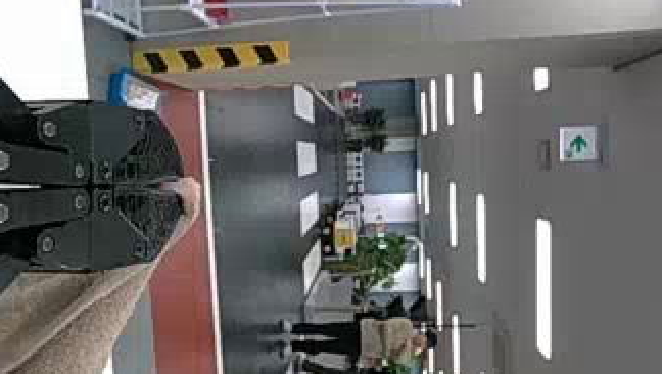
The spot at (652,219) appears at a camera distance of 2.41 m.
Measured from the camera, the spot at (246,332) is 3.99 m away.
Looking at the spot at (213,109) and the spot at (215,64), the one further back is the spot at (213,109).
